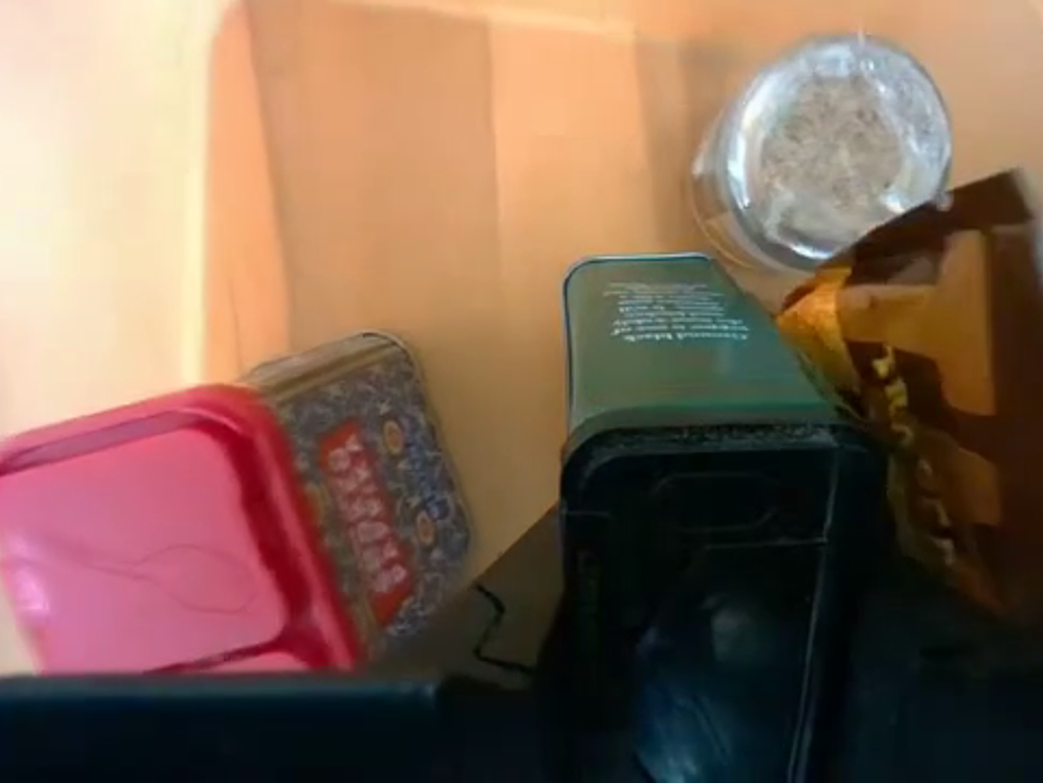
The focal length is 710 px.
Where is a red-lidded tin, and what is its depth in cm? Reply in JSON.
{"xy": [140, 503], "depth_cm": 10.1}
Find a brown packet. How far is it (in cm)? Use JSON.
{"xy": [989, 449], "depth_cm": 7.4}
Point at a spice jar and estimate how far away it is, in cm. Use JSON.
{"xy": [820, 159], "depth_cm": 11.8}
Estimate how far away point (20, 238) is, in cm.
17.6
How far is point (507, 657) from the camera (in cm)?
6.0
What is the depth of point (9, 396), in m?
0.18
